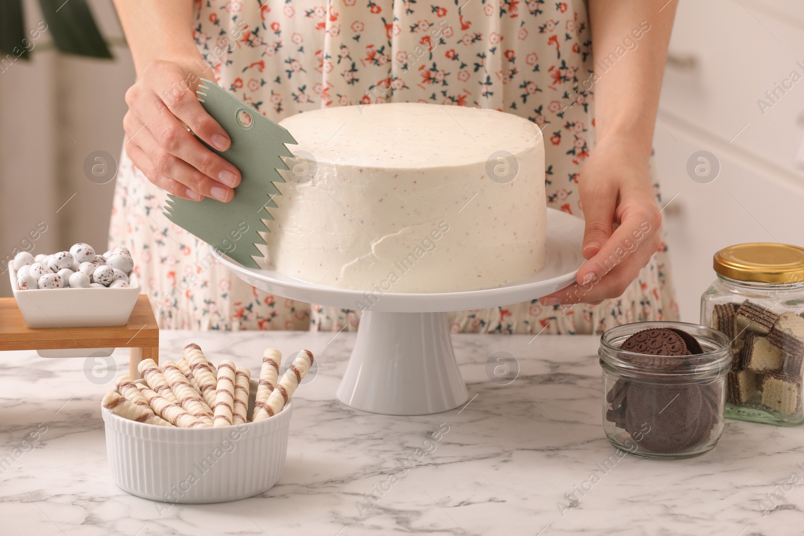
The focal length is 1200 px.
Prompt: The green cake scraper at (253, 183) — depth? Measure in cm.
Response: Around 87.9cm.

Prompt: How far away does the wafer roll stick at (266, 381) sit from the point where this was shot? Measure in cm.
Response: About 84.0cm from the camera.

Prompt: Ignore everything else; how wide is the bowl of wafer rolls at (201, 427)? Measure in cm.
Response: Roughly 12.4cm.

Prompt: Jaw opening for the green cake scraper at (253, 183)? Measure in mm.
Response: The green cake scraper at (253, 183): about 111mm.

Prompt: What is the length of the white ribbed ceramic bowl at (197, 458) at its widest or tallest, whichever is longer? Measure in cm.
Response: around 11.6cm

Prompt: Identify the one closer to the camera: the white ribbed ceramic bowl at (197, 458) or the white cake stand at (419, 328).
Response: The white ribbed ceramic bowl is nearer the lens.

